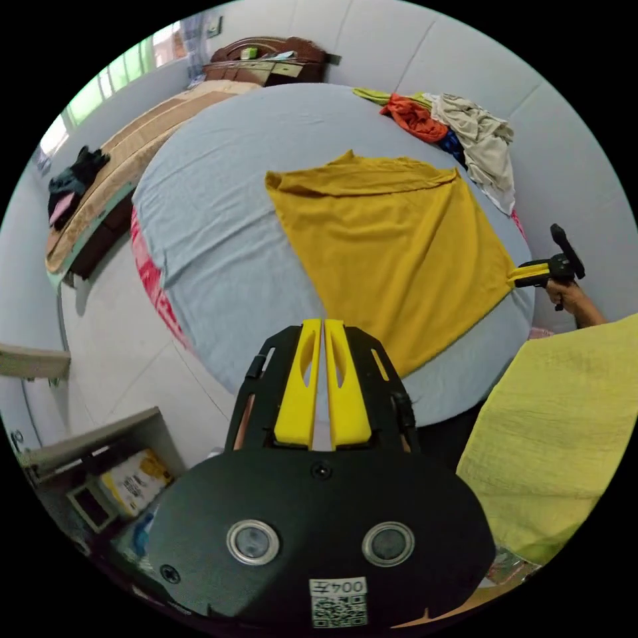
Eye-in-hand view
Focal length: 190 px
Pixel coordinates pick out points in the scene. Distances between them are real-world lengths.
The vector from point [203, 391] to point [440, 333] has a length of 1.322 m.
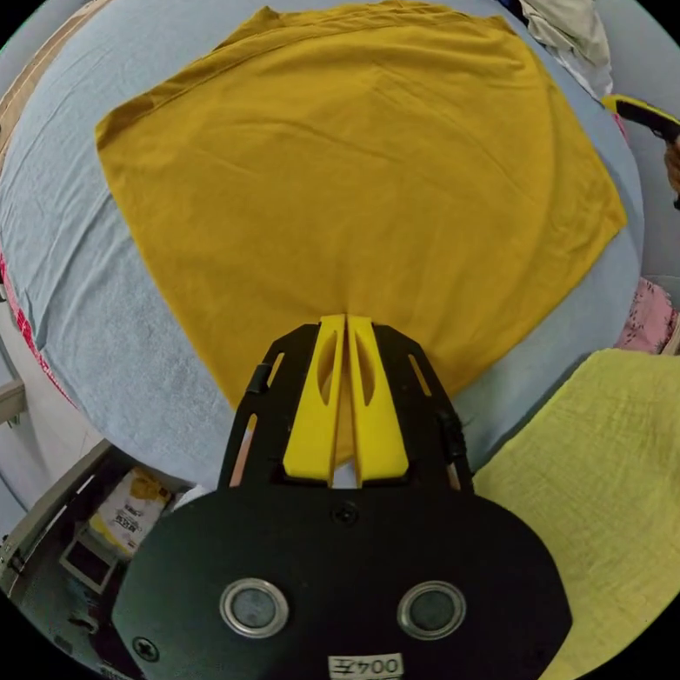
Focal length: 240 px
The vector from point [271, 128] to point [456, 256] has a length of 0.202 m.
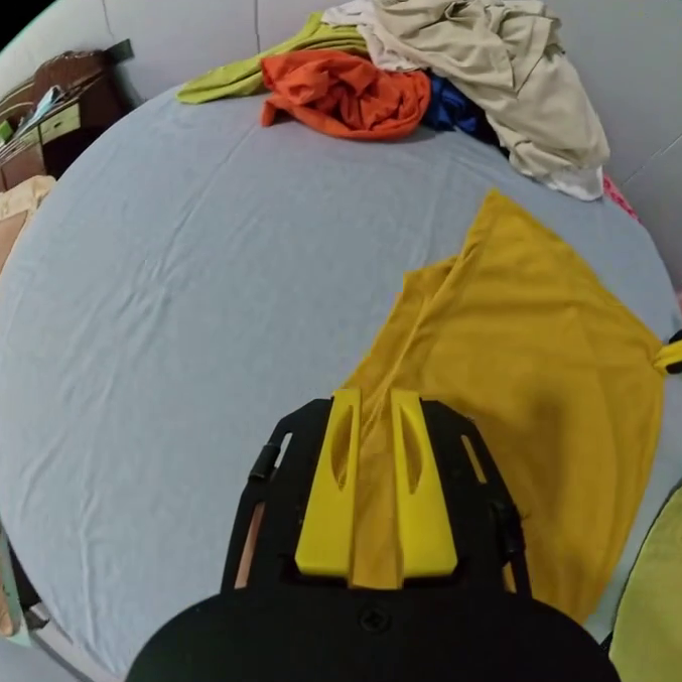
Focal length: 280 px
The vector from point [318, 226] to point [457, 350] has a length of 0.228 m.
